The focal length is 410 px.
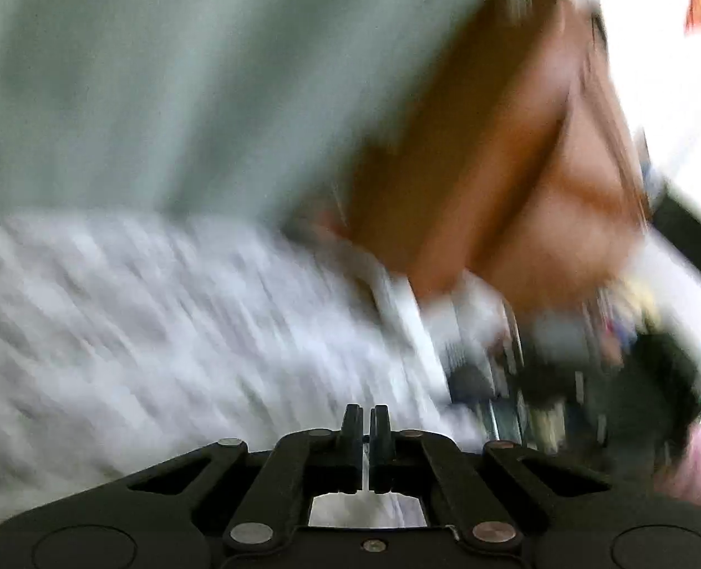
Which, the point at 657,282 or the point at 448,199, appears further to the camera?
the point at 657,282

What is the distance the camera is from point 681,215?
5.486 feet

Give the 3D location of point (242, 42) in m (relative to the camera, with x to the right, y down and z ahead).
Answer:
(-0.114, -0.251, 0.366)

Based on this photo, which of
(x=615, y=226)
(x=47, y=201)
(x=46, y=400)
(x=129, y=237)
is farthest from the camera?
(x=615, y=226)

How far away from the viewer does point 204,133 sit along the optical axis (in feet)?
1.390

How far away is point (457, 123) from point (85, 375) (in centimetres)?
48.6

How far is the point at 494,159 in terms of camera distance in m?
0.496

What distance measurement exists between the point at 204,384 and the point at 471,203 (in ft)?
1.291

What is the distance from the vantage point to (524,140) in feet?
1.665

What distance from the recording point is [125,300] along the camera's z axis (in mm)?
343

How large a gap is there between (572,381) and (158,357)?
32.9 centimetres

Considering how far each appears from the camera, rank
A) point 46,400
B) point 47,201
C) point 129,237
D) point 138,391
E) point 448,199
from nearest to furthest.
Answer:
point 46,400
point 138,391
point 47,201
point 129,237
point 448,199

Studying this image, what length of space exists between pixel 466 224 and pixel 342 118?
217 millimetres

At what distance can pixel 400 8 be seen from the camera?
0.388m

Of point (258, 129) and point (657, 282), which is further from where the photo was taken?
point (657, 282)

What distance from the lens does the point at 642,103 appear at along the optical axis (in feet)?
3.480

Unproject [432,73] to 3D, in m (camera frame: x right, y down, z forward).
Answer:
(0.107, -0.290, 0.506)

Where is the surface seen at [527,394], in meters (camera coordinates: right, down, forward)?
(0.124, 0.077, 0.267)

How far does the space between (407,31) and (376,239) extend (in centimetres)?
28.4

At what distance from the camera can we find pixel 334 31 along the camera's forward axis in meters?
0.383

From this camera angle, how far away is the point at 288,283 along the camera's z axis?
51.1 centimetres

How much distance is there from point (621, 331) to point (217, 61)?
4.689ft

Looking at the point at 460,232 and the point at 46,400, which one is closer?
the point at 46,400
